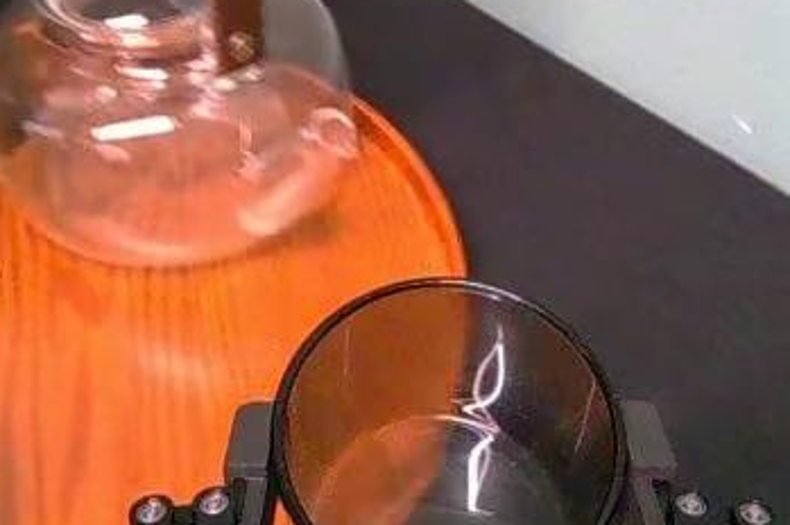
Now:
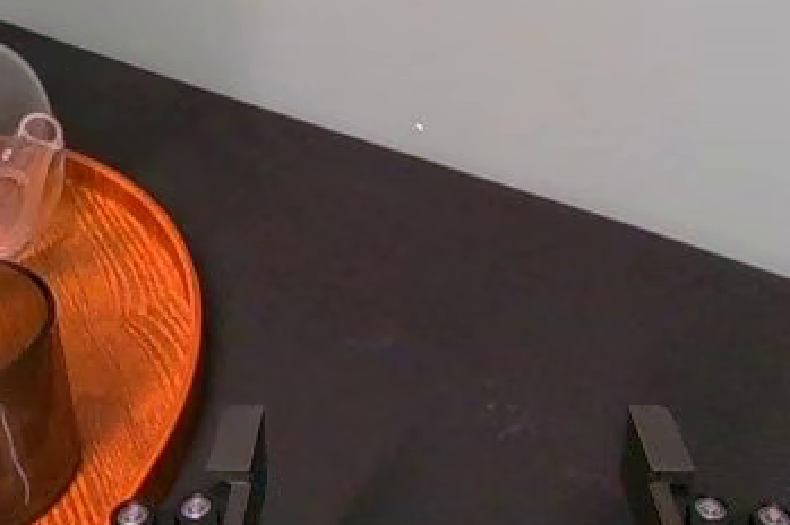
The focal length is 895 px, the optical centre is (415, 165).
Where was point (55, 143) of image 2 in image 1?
[344, 148]
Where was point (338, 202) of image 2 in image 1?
[633, 206]
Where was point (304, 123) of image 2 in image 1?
[608, 88]
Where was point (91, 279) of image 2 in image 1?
[359, 256]
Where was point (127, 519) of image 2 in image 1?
on the gripper
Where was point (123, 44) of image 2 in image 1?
out of view
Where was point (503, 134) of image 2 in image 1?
out of view
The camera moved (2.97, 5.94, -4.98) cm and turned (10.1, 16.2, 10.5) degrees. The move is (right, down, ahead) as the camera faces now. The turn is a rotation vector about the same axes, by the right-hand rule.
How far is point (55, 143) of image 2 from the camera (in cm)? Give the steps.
In image 1: (344, 148)
Lens distortion: small
Corrected for the turn = (344, 148) rotated by (-10.1, -16.2, -10.5) degrees = (87, 350)
Parallax in y = 350 − 143 = 207 px
Pixels from centre = 350 − 165 = 185 px
Depth = (focal length × move down − pixels from centre × move ahead) / parallax = (895 × 5.94 − 185 × (-4.98)) / 207 = (5316.3 − (-921.3)) / 207 = 6237.6 / 207 = 30.1 cm
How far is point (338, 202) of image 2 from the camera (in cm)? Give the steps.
In image 1: (633, 206)
Lens distortion: small
Corrected for the turn = (633, 206) rotated by (-10.1, -16.2, -10.5) degrees = (397, 346)
Parallax in y = 346 − 202 = 144 px
Pixels from centre = 346 − 165 = 181 px
Depth = (focal length × move down − pixels from centre × move ahead) / parallax = (895 × 5.94 − 181 × (-4.98)) / 144 = (5316.3 − (-901.38)) / 144 = 6217.68 / 144 = 43.2 cm
